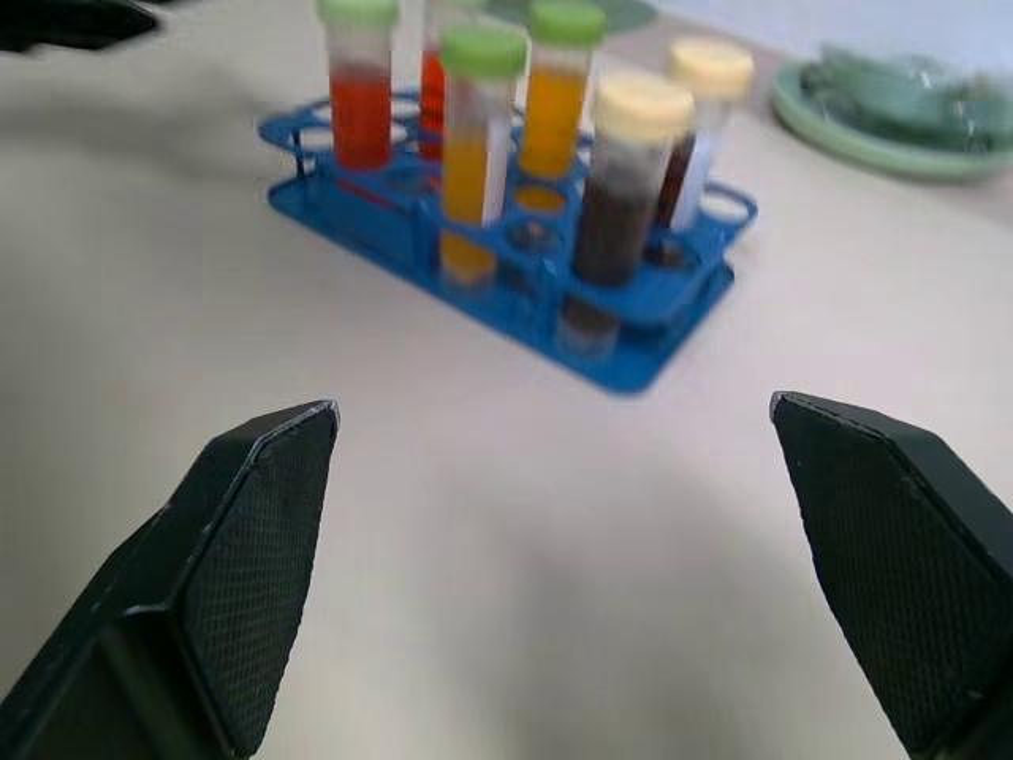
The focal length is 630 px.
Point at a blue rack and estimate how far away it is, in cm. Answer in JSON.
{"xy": [515, 307], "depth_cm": 28.9}
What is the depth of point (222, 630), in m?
0.062
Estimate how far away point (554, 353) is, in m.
0.279
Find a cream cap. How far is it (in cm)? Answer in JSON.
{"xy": [716, 70], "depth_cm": 24.8}
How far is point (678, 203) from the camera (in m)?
0.283
